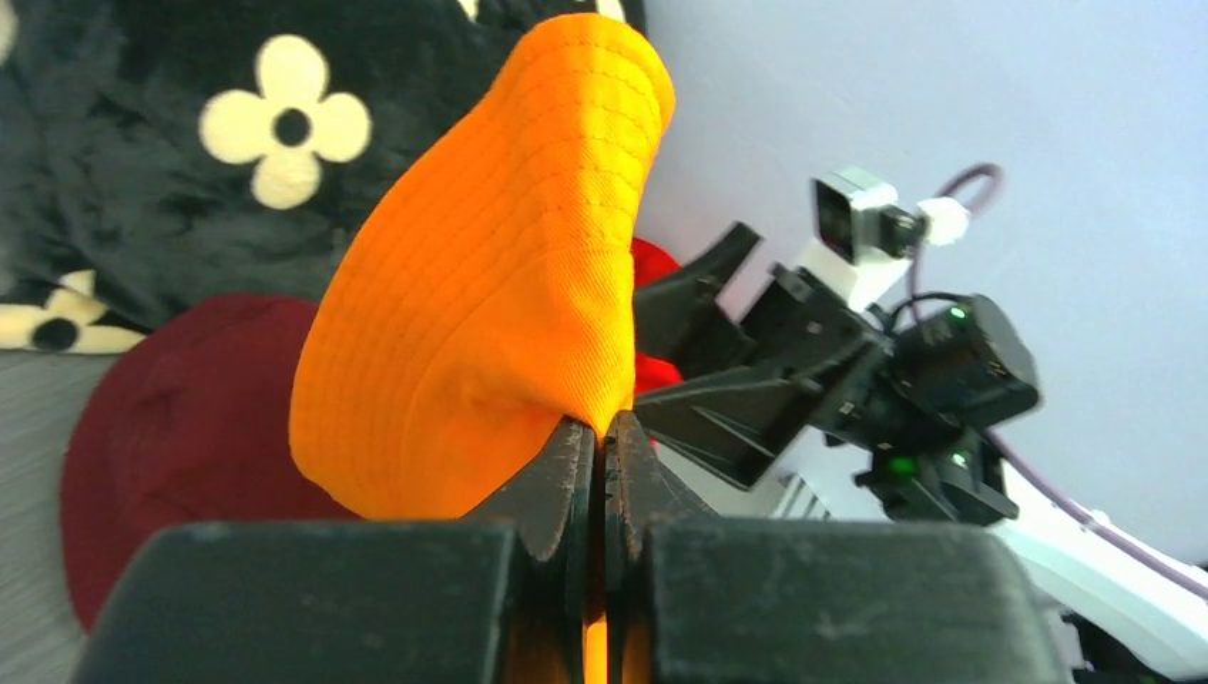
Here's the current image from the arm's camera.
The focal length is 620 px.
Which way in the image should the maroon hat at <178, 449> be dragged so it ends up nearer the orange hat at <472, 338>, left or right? right
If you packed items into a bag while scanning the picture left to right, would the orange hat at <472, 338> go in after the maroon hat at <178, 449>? yes
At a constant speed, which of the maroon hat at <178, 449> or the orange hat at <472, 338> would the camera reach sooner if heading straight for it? the orange hat
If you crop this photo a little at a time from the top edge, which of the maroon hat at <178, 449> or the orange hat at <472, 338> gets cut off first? the orange hat
